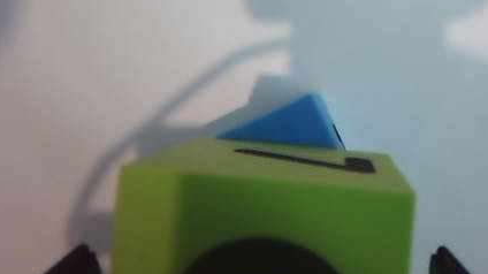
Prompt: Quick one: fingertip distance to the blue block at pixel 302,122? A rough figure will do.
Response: 6 centimetres

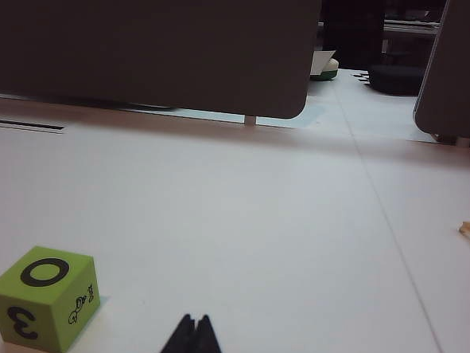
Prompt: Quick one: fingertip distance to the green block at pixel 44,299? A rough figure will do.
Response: 19 centimetres

